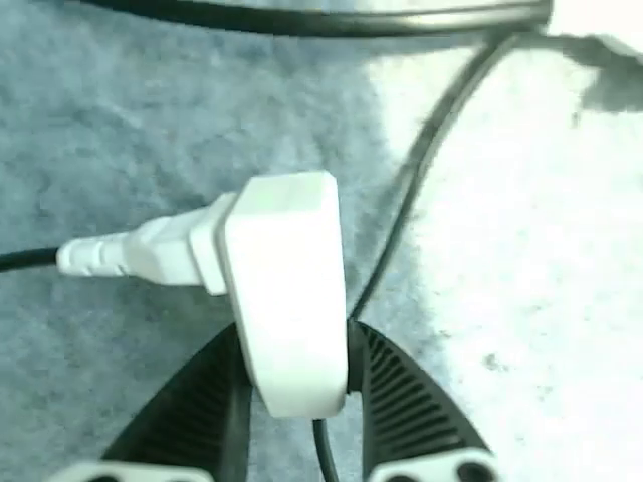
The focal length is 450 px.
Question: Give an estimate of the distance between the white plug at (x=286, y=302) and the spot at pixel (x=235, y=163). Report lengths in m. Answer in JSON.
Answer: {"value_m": 0.057}

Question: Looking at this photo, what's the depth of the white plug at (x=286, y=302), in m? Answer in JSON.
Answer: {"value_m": 0.092}

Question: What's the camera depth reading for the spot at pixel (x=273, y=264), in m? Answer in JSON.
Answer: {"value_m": 0.088}

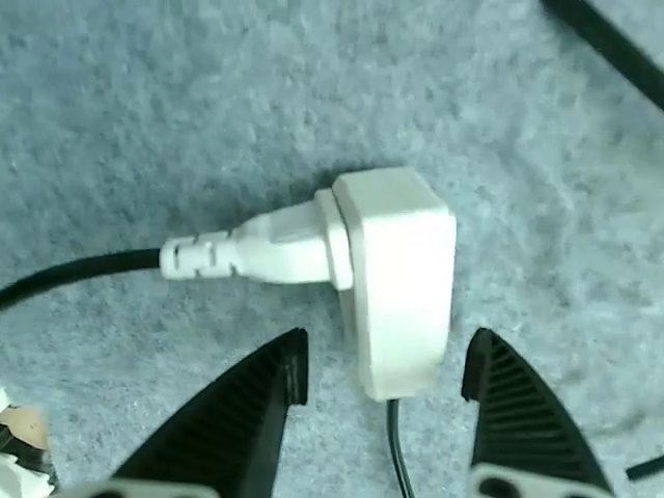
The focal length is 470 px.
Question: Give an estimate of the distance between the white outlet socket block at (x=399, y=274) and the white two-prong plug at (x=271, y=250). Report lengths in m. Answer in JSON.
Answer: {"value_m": 0.028}

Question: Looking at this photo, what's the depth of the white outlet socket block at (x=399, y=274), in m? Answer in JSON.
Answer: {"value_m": 0.095}

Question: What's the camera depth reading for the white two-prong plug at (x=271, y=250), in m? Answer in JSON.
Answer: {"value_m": 0.101}

